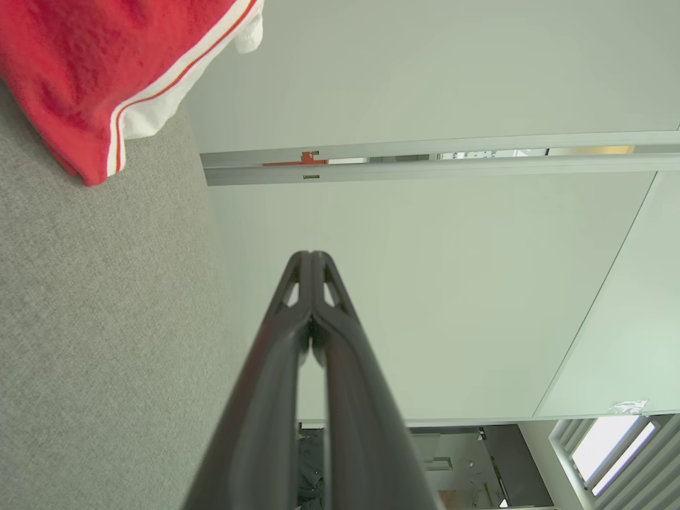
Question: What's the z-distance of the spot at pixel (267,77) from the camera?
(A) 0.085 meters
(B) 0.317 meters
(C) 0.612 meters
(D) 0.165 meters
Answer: (C)

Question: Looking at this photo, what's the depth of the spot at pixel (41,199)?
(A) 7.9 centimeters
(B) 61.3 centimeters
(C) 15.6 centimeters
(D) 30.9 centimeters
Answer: (C)

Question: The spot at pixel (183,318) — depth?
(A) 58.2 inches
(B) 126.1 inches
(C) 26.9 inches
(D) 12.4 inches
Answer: (D)

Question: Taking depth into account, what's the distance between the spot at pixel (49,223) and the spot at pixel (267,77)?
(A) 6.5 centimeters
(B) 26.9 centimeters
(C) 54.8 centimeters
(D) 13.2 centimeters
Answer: (C)

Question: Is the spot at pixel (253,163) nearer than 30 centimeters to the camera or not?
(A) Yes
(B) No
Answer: (B)

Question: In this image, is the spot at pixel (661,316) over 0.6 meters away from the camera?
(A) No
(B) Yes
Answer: (B)

